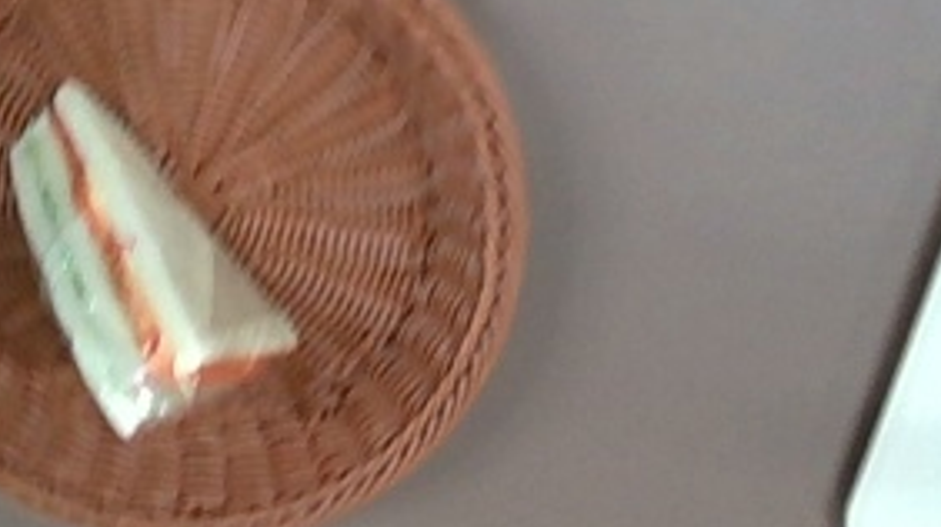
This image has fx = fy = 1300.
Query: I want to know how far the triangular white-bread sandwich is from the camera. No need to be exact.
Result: ~0.48 m
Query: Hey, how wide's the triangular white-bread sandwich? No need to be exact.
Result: ~0.07 m
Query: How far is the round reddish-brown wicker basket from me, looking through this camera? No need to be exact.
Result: ~0.56 m
